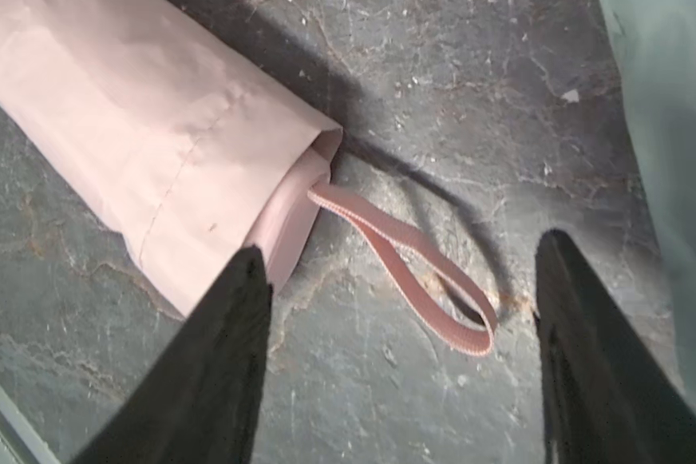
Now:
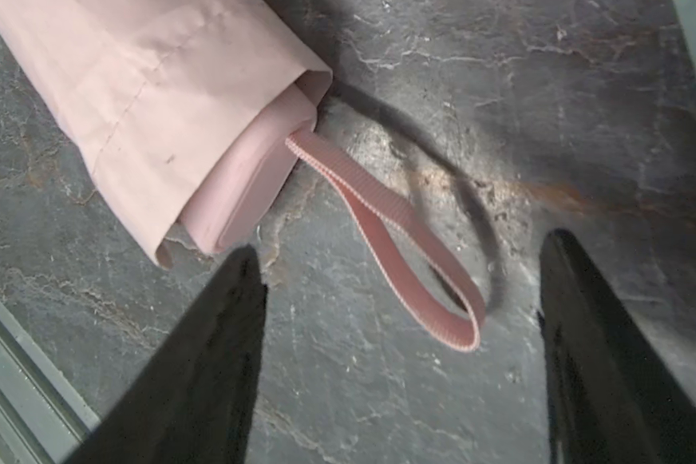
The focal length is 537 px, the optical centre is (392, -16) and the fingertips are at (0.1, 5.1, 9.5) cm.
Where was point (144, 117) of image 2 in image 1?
[184, 194]
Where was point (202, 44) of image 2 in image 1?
[229, 123]
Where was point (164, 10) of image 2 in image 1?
[192, 100]
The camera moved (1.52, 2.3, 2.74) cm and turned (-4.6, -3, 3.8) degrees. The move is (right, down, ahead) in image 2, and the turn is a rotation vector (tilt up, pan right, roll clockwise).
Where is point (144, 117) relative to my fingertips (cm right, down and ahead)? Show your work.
In image 1: (184, 194)
Lens distortion: small
Without the rotation = (184, 194) rotated by (4.6, 3, -3.8) degrees = (233, 154)
Disparity in x = 233 - 144 = 89 px
Pixels from centre = 233 - 392 = -159 px
Depth = (focal length × move right - pixels from centre × move ahead) / disparity = (537 × 1.52 - (-159) × 2.74) / 89 = (816.24 - (-435.66)) / 89 = 1251.9 / 89 = 14.1 cm
Right of the camera ≈ -6.5 cm
Down from the camera ≈ 3.2 cm
From the fingertips = (right, down, depth) - fingertips = (-6.5, 3.2, 14.1) - (0.1, 5.1, 9.5) = (-6.6, -1.9, 4.6) cm
Between the fingers? no
